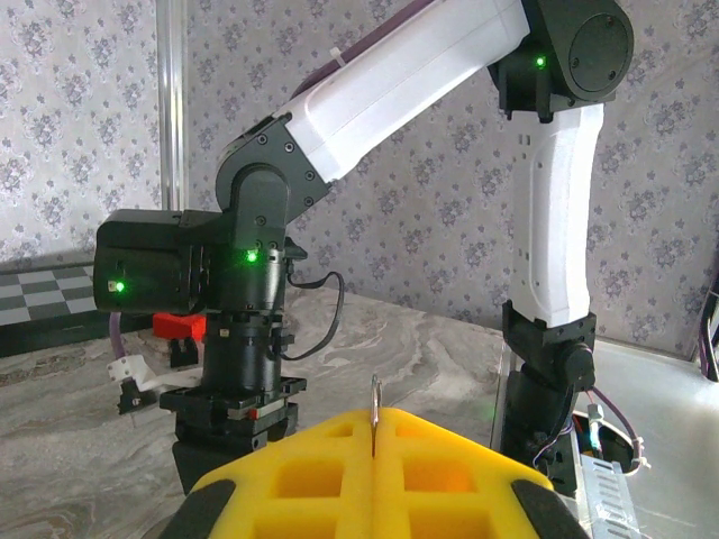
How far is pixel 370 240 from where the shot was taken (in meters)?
0.852

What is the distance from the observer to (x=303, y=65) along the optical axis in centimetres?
80.5

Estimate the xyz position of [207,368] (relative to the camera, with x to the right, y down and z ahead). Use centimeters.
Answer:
(-10.8, 6.8, 30.2)

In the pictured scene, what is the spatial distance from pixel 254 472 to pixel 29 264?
83.3 cm

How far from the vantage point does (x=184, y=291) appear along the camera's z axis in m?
0.287

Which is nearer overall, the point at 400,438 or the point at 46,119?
the point at 400,438

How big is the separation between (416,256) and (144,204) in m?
0.570

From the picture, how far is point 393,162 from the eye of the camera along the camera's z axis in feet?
2.614

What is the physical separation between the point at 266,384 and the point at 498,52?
0.921 feet

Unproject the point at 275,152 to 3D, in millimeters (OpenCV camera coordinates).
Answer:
(-58, -77, 288)

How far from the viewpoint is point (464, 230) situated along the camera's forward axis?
784mm

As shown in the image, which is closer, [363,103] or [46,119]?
[363,103]

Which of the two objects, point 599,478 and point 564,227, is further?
point 599,478

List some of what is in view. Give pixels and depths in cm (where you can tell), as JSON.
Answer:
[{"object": "keyring", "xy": [374, 399]}, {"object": "small red block", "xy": [180, 326], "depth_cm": 56.4}]

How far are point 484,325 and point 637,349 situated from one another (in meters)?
0.247

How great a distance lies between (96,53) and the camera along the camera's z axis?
74.6 cm

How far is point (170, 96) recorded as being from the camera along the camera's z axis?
2.909 ft

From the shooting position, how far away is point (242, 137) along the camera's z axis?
11.84 inches
